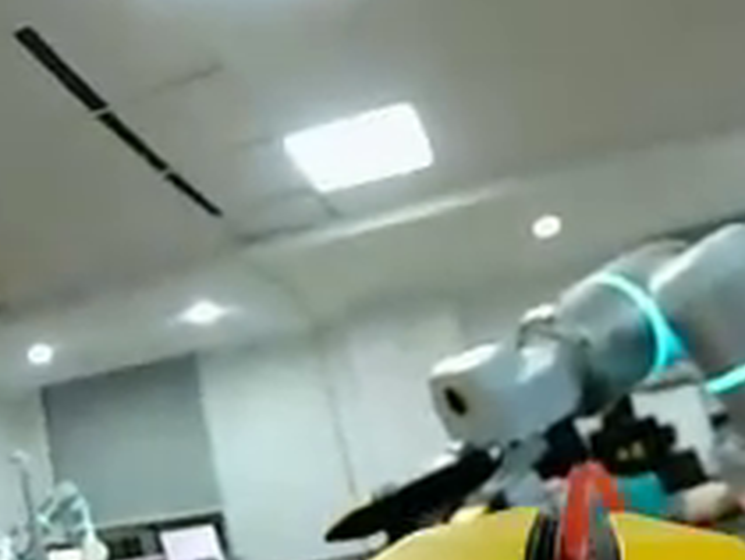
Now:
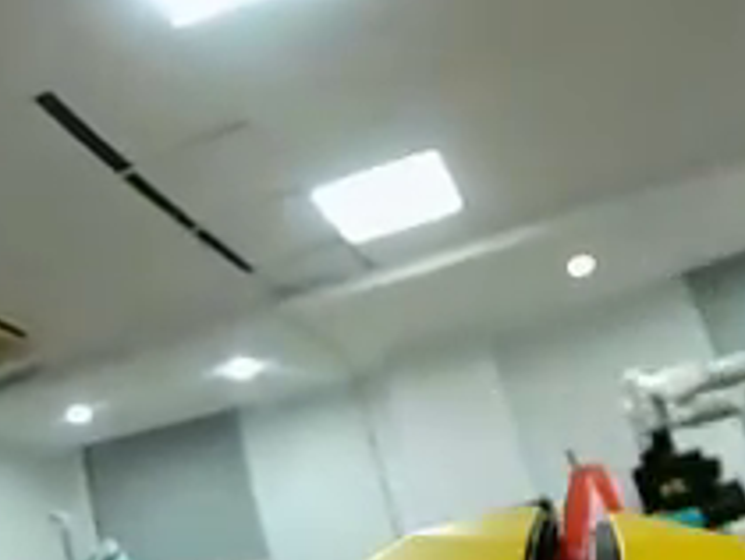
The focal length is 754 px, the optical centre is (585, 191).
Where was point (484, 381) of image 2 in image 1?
[443, 336]
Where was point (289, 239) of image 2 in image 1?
[258, 186]
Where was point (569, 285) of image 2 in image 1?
[533, 245]
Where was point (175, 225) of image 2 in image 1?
[147, 166]
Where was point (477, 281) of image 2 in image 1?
[442, 237]
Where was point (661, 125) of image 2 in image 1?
[636, 92]
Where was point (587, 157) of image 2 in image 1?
[560, 119]
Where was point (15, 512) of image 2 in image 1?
out of view
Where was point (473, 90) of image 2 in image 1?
[452, 46]
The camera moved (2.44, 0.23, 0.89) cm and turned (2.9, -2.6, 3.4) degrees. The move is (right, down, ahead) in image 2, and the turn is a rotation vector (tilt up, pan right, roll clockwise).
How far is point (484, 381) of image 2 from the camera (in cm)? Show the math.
Same point in image 1: (443, 336)
Lens distortion: small
Without the rotation = (443, 336) rotated by (-2.9, 2.6, -3.4) degrees = (487, 382)
Parallax in x = 487 - 484 = 3 px, too small to triangulate
Depth by eye: about 507.1 cm
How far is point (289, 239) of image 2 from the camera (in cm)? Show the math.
Same point in image 1: (258, 186)
Lens distortion: too large to triangulate
Depth by eye: about 342.7 cm
